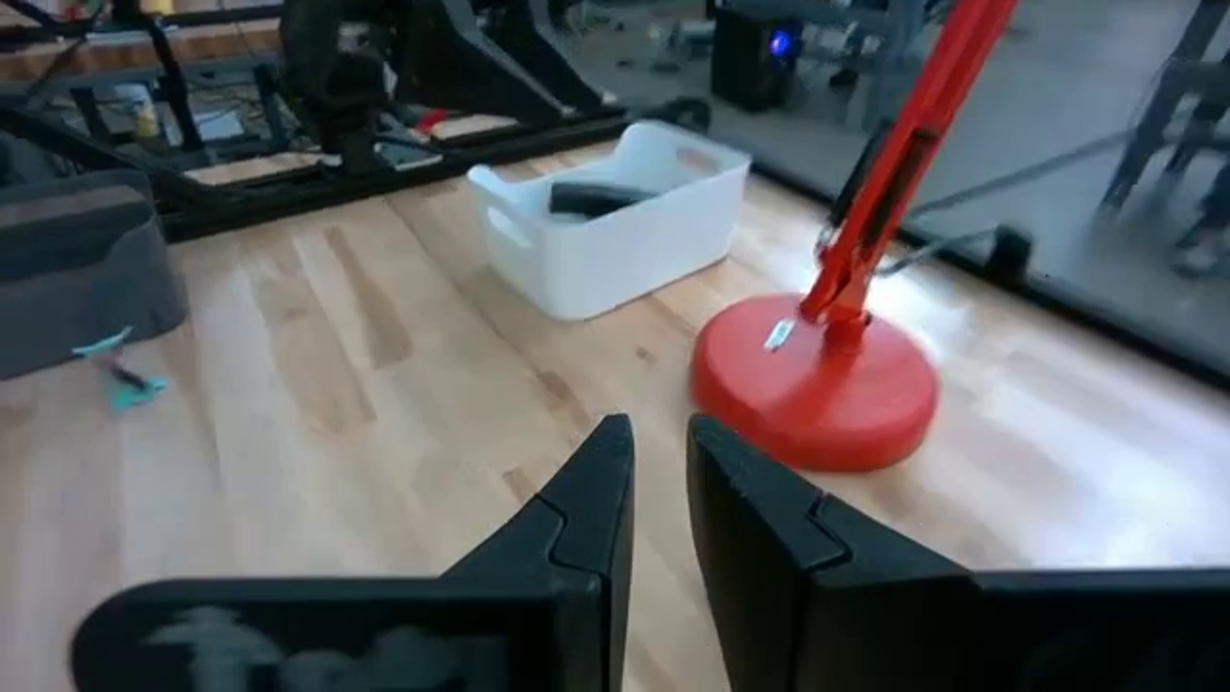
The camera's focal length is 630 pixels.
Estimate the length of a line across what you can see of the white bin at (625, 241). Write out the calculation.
True span ≈ 21.0 cm
Edge pixels: (487, 255), (744, 182)
Span in pixels = √((744 − 487)² + (255 − 182)²) = 267 px
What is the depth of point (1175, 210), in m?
2.49
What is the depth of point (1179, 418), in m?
0.37
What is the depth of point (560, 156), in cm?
72.6
